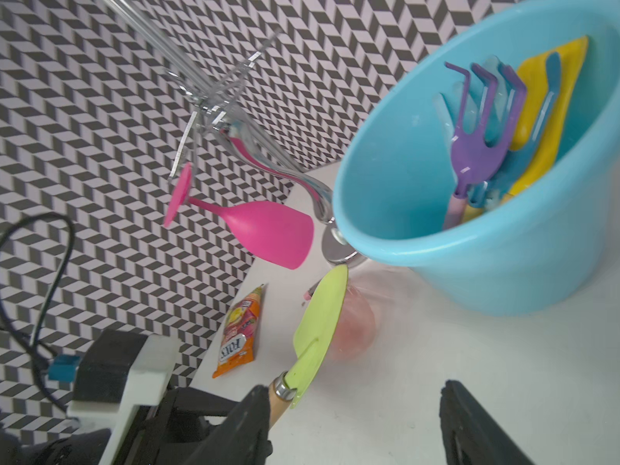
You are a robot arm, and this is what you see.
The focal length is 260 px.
The depth of the surface at <545, 440> is 18.1 centimetres.
Along the camera's viewing axis, the surface at <413, 191> is 29.8 centimetres out.
The photo places the surface at <136, 364> at a depth of 17.2 centimetres.
The nearer to the camera, of the surface at <226, 253> and the surface at <377, 429>, is the surface at <377, 429>.
The distance from the surface at <377, 429> to the surface at <545, 440> is 15.5 centimetres.
From the viewpoint of this photo, the surface at <320, 353> is 19.0 centimetres away.
The straight-line distance between the surface at <136, 364> and the surface at <226, 253> is 61.8 centimetres.
From where the picture was taken, the surface at <133, 432> is about 19.6 centimetres away.
